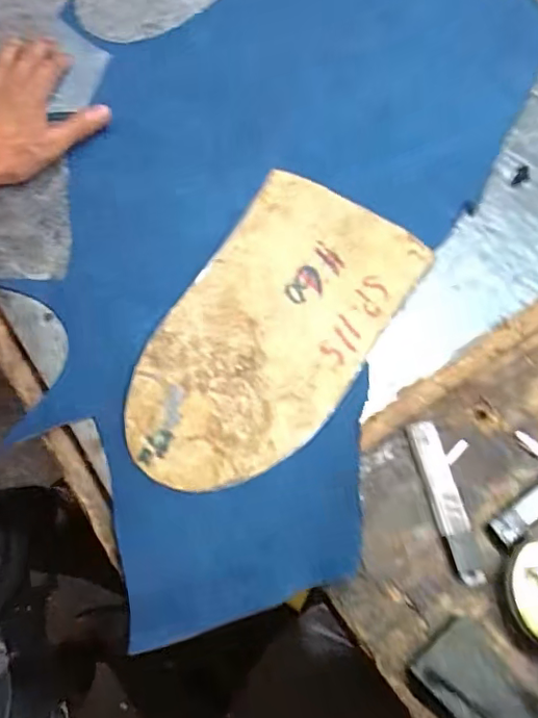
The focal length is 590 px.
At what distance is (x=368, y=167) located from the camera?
0.535m

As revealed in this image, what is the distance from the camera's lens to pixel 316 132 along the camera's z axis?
54.6 cm

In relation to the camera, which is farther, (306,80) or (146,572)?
(306,80)

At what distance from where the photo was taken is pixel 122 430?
420 mm

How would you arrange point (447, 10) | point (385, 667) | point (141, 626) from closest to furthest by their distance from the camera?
point (141, 626)
point (385, 667)
point (447, 10)

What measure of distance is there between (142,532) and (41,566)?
936 mm

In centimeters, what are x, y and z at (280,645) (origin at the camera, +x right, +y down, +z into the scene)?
(1.7, 56.2, 117.8)

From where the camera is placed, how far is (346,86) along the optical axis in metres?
0.550

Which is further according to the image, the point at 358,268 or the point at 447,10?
the point at 447,10

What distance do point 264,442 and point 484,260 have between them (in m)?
0.248

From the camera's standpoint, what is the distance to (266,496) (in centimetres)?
42.0

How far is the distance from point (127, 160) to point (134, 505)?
0.300 metres

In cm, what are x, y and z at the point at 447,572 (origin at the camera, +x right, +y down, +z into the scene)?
(12.8, 15.5, 44.8)

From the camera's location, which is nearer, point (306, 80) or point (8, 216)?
point (8, 216)

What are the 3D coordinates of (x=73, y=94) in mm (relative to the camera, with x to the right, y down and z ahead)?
(-181, -244, 517)

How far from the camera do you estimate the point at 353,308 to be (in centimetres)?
47.4

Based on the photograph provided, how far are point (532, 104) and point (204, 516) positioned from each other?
482 millimetres

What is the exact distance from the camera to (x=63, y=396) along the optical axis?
0.424 m

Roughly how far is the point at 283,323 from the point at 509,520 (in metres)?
0.222

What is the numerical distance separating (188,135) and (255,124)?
0.065 m

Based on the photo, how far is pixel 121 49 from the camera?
55.1 cm

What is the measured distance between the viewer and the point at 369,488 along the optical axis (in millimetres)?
465

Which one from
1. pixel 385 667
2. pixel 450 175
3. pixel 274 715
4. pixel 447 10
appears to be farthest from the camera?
pixel 274 715
